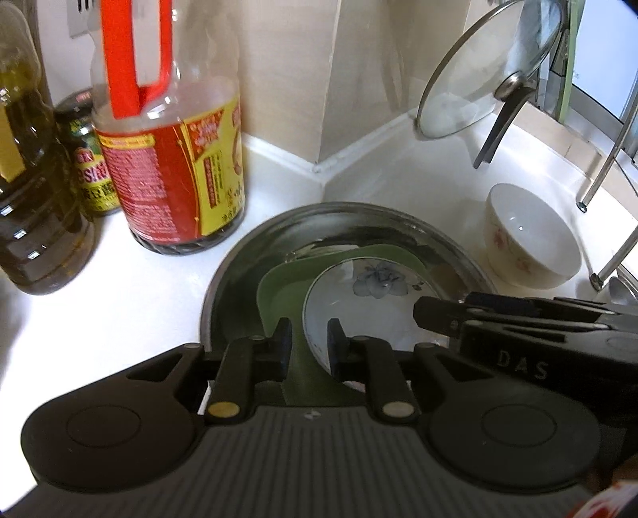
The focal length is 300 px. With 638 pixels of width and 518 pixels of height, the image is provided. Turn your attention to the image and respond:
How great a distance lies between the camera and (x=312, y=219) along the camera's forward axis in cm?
23.1

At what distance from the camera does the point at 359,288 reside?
8.65 inches

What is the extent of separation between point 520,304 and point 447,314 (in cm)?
4.6

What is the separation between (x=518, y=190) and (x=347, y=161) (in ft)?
0.641

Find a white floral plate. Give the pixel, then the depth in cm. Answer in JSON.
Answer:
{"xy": [379, 311], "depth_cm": 21.1}

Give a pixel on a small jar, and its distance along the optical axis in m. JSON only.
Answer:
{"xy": [90, 159], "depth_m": 0.204}

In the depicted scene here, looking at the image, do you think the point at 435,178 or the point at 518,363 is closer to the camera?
the point at 518,363

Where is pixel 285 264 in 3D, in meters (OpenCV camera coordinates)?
(-0.020, 0.009, 0.222)

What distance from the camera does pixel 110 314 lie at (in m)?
0.192

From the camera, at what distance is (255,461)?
0.044m

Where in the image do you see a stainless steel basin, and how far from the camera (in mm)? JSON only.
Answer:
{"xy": [239, 271], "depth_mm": 199}

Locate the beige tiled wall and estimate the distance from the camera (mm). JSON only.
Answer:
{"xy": [279, 80], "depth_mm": 205}

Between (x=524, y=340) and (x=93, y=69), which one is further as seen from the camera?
(x=93, y=69)

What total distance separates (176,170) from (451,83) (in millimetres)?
322

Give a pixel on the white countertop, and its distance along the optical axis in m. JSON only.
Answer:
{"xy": [152, 287], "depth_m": 0.215}

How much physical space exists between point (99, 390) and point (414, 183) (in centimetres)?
36.6

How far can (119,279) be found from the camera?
0.214 metres

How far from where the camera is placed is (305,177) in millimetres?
240

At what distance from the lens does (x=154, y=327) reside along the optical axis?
193 mm

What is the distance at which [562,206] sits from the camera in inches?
15.69

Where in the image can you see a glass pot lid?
(479,80)

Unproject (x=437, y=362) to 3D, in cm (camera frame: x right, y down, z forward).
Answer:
(3.8, 3.3, 8.0)
